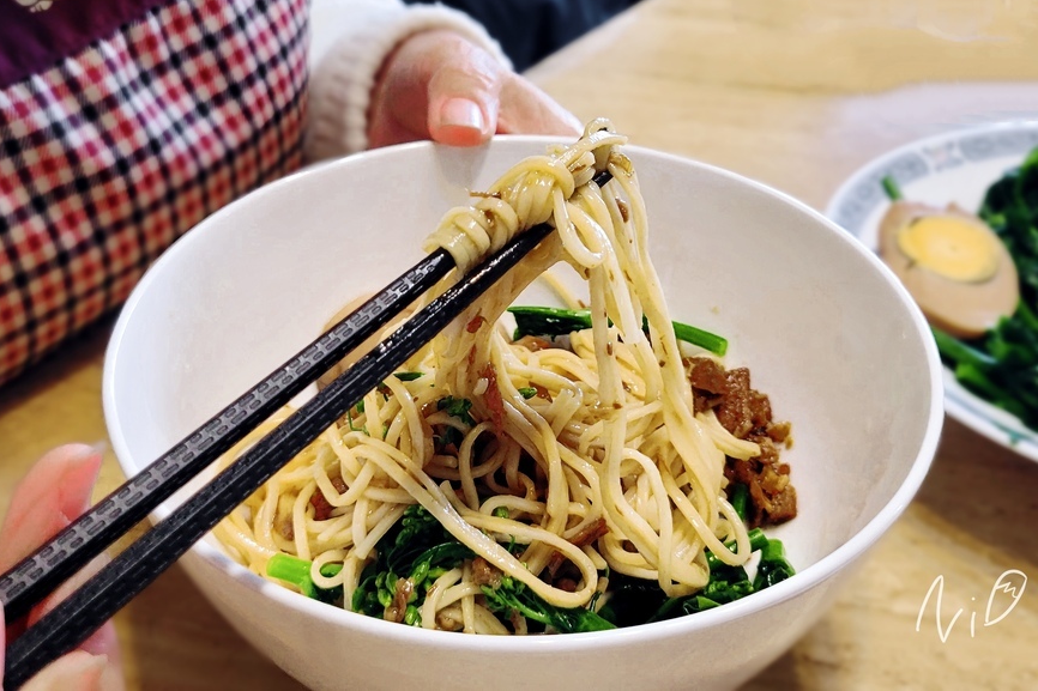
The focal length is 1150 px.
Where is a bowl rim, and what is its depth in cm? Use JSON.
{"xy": [574, 638], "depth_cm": 20.9}
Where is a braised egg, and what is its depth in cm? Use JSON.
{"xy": [949, 267], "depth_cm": 39.0}
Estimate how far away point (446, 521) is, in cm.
26.8
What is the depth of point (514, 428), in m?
0.287
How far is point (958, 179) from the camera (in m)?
0.440
